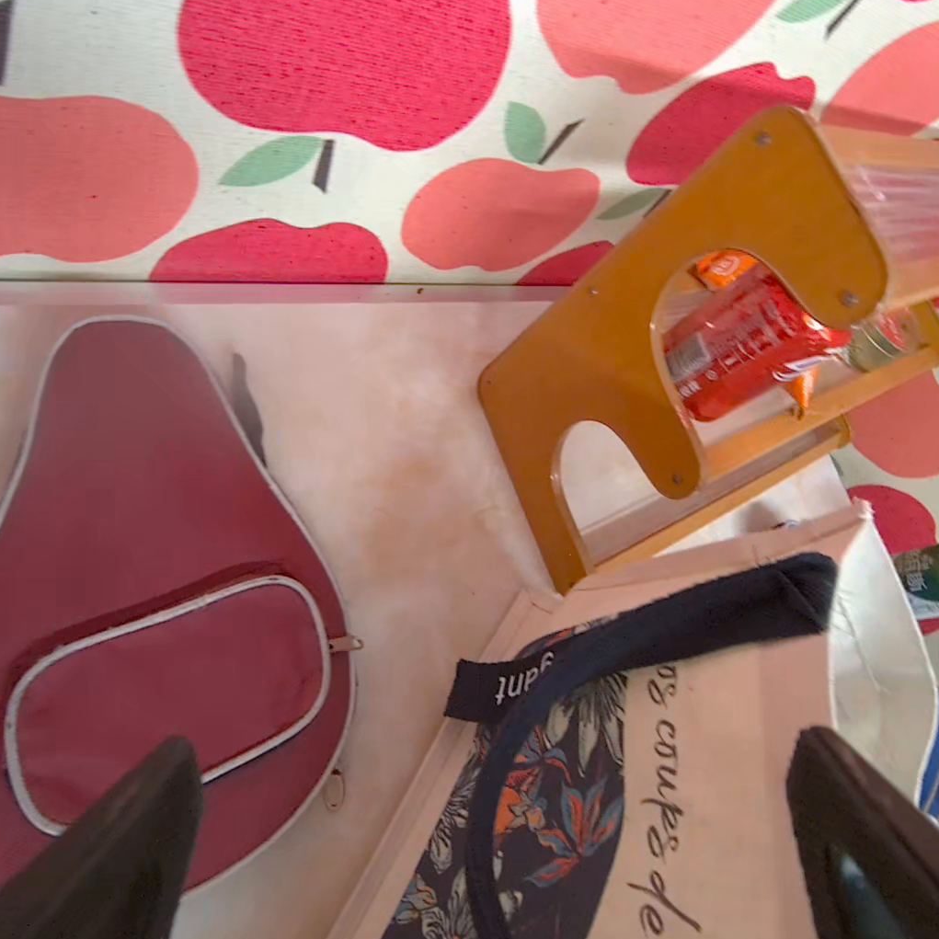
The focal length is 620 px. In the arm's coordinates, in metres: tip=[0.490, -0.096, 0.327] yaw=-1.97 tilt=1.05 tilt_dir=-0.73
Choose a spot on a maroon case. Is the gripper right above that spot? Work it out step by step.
Maroon case: pixel (140, 539)
Where the gripper would land: (201, 765)
Error right in the image ≈ -0.056 m
Error up in the image ≈ 0.099 m
Image right, in the arm's axes = (cos(yaw), sin(yaw)) = (cos(-1.97), sin(-1.97)) = (-0.389, -0.921)
Image up, in the arm's axes = (-sin(yaw), cos(yaw)) = (0.921, -0.389)
Move = error right × image right + error up × image up = -0.056 × (-0.389, -0.921) + 0.099 × (0.921, -0.389) = (0.113, 0.013) m
New position = tip + move = (0.490, -0.096) + (0.113, 0.013) = (0.603, -0.083) m
Length of the move = √(0.113² + 0.013²) = 0.114 m
Lined up (within 0.02 m)? 0.114 ≥ 0.02, so no
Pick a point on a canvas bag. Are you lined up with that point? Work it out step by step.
Canvas bag: pixel (714, 730)
Where the gripper would land: (201, 765)
Error right in the image ≈ 0.171 m
Error up in the image ≈ 0.011 m
Image right, in the arm's axes = (cos(yaw), sin(yaw)) = (cos(-1.97), sin(-1.97)) = (-0.389, -0.921)
Image up, in the arm's axes = (-sin(yaw), cos(yaw)) = (0.921, -0.389)
Move = error right × image right + error up × image up = 0.171 × (-0.389, -0.921) + 0.011 × (0.921, -0.389) = (-0.056, -0.162) m
New position = tip + move = (0.490, -0.096) + (-0.056, -0.162) = (0.434, -0.258) m
Length of the move = √((-0.056)² + (-0.162)²) = 0.171 m
Lined up (within 0.02 m)? 0.171 ≥ 0.02, so no
